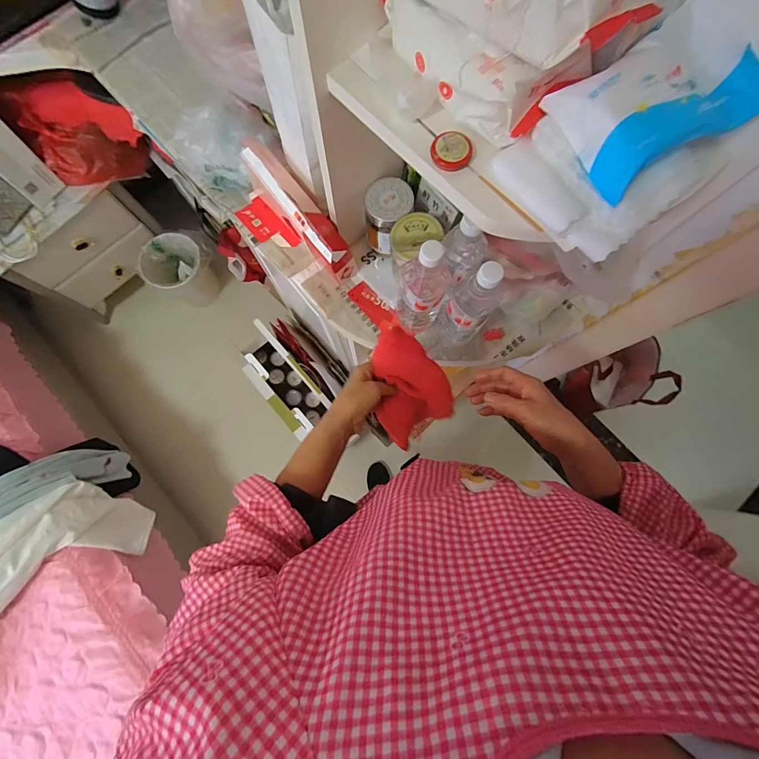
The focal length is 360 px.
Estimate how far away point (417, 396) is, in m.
0.475
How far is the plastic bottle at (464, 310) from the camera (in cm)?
54.5
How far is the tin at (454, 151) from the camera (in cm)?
35.1
